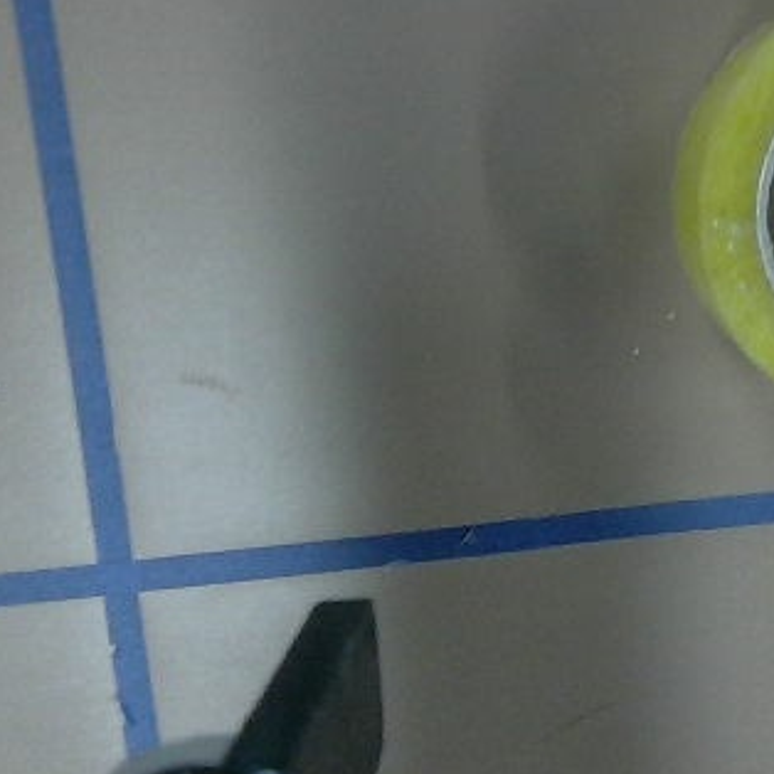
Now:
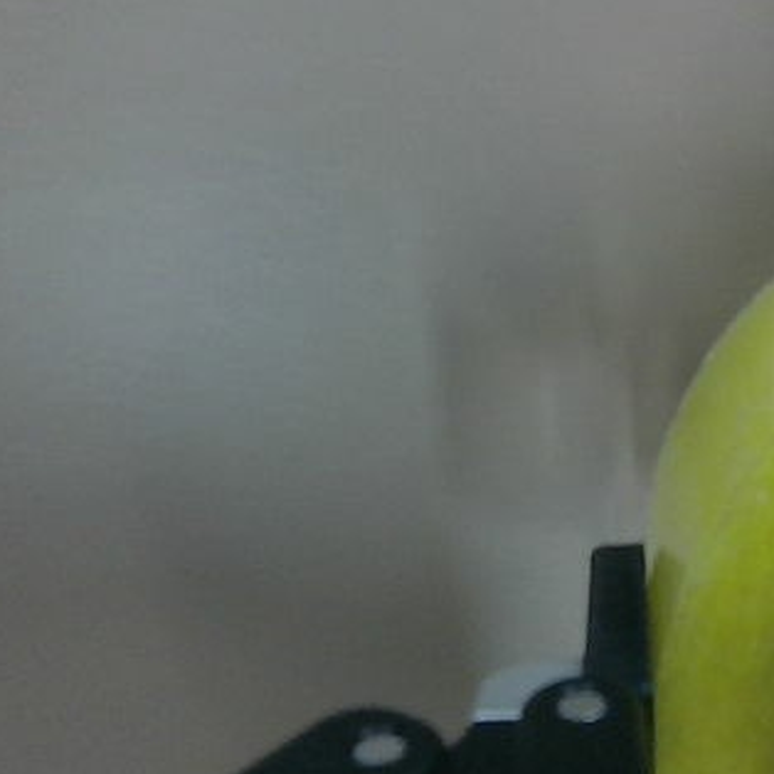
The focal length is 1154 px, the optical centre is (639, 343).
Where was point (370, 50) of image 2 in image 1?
out of view
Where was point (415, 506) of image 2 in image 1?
[468, 164]
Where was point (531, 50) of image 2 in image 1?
out of view
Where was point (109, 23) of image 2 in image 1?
out of view
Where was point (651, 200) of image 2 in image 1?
out of view
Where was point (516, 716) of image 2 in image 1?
on the gripper
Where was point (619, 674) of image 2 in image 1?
on the gripper
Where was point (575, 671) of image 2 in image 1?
on the gripper
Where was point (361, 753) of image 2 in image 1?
on the gripper
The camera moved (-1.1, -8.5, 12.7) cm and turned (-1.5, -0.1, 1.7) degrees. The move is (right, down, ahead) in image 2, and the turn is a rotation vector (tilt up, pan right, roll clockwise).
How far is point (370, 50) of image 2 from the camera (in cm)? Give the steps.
In image 1: out of view, so can't triangulate
Depth by eye ≈ 17.9 cm
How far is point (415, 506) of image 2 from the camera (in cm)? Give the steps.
In image 1: (468, 164)
Lens distortion: small
Corrected for the turn = (468, 164) rotated by (1.5, 0.1, -1.7) degrees = (464, 138)
Disparity in y = 138 − 506 = -368 px
Pixels from centre = 138 − 343 = -205 px
Depth = (focal length × move down − pixels from centre × move ahead) / disparity = (1154 × (-8.5) − (-205) × 12.7) / (-368) = (-9809 − (-2603.5)) / (-368) = -7205.5 / (-368) = 19.6 cm
